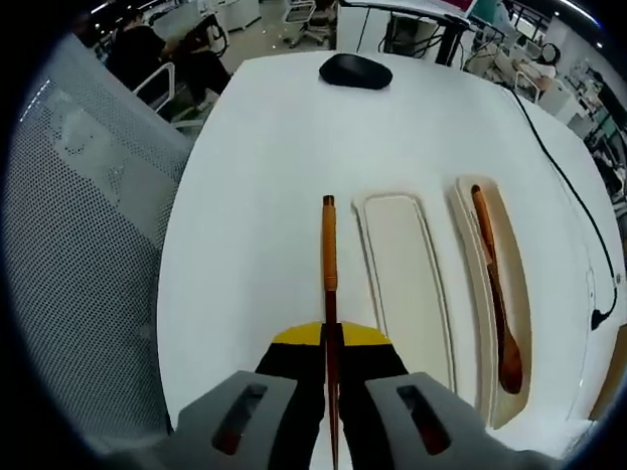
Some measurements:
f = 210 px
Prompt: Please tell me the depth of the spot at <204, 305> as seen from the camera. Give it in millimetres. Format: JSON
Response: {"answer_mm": 148}

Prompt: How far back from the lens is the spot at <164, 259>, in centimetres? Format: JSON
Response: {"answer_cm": 16.4}

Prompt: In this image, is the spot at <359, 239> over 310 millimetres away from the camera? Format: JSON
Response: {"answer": false}

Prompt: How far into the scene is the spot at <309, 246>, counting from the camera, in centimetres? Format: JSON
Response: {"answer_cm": 15.8}

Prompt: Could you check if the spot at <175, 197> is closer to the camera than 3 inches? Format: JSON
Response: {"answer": false}

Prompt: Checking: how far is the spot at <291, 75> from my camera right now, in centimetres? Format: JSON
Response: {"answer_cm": 24.9}

